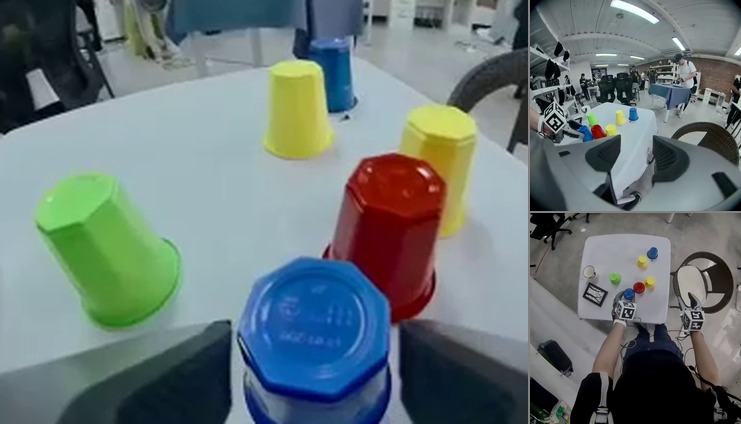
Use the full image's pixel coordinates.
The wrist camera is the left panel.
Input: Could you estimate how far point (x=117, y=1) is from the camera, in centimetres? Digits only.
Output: 400.2
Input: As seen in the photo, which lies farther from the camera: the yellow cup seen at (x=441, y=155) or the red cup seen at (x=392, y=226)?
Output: yellow cup
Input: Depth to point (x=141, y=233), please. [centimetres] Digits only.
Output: 17.1
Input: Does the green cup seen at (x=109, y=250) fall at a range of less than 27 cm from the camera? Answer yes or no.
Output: Yes
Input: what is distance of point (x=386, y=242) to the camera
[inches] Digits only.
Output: 4.9
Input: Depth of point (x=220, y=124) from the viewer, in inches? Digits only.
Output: 13.5
